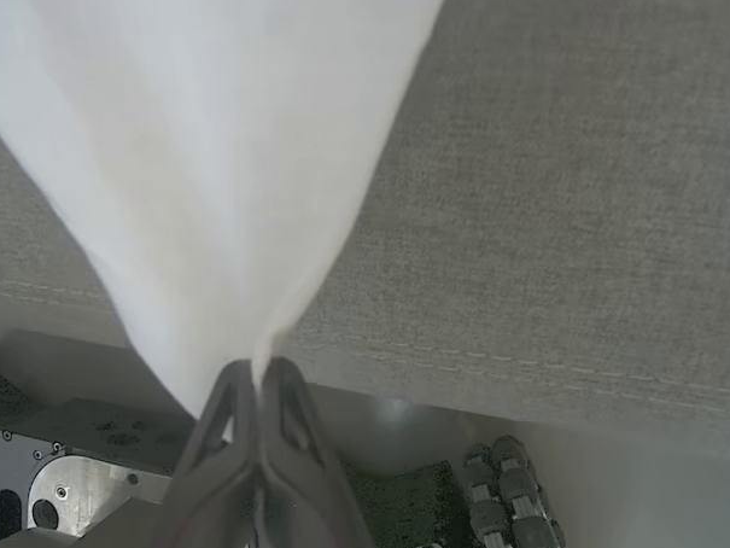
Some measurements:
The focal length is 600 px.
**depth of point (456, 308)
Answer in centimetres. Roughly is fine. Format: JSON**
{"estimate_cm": 17}

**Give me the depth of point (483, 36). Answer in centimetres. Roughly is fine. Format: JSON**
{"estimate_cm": 14}

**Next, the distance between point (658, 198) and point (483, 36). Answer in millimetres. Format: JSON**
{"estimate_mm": 55}

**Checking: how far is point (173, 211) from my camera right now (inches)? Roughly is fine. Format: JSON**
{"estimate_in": 5}

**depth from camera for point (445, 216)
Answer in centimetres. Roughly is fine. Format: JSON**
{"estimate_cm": 16}

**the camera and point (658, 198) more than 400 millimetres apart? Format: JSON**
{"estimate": false}

